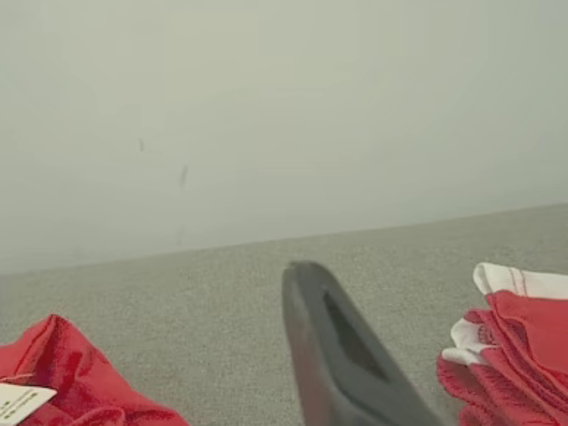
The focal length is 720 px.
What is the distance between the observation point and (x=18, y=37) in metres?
0.58

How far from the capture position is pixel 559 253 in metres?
0.46

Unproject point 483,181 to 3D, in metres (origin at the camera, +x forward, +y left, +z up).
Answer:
(0.663, -0.170, 0.028)

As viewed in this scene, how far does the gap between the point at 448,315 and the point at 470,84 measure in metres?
0.28

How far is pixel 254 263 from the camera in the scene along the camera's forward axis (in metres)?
0.48

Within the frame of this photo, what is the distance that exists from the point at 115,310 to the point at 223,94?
24.5cm

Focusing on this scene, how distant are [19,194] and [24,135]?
60 millimetres

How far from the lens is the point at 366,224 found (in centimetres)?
67.6

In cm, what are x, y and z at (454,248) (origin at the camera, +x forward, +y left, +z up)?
(47.8, -10.5, -2.3)

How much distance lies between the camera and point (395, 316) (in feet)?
1.33

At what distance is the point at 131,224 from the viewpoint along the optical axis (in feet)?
2.19

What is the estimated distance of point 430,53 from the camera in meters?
0.61

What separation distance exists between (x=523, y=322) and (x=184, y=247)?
421 millimetres

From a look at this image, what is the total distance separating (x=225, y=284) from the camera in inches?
18.08

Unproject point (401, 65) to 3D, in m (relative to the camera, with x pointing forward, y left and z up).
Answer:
(0.613, -0.093, 0.121)

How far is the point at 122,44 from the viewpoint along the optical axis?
590 millimetres
